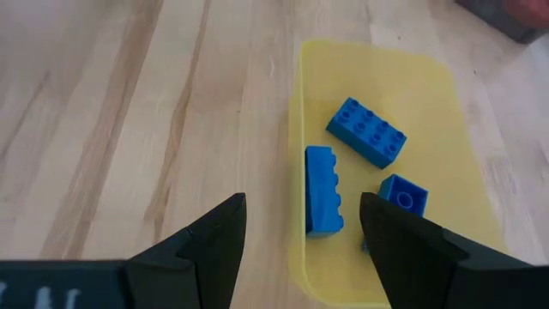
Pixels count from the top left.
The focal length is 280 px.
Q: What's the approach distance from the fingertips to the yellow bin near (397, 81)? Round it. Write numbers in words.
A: sixteen centimetres
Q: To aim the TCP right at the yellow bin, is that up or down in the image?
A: up
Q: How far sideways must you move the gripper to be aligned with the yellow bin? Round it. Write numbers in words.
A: ten centimetres right
